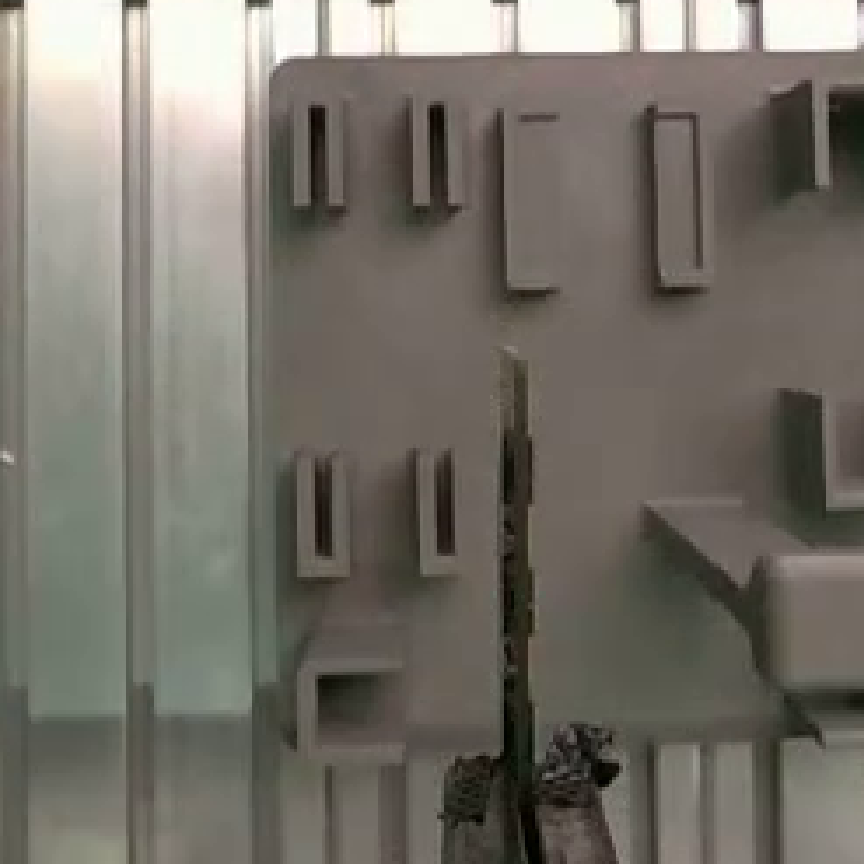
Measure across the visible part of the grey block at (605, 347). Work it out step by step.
Physical size ≈ 21.0 cm
Edge pixels: (600, 59), (612, 727)
Size in pixels = sqrt((612 - 600)^2 + (727 - 59)^2) = 668 px
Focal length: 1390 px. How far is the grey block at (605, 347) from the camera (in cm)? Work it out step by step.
Distance = focal length * physical size / size in pixels = 1390 * 21.0 / 668 = 43.7 cm
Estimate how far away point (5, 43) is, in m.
0.45
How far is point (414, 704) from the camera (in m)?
0.43
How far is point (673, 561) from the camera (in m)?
0.43
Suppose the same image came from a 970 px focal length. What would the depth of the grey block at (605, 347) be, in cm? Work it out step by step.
Distance = focal length * physical size / size in pixels = 970 * 21.0 / 668 = 30.5 cm
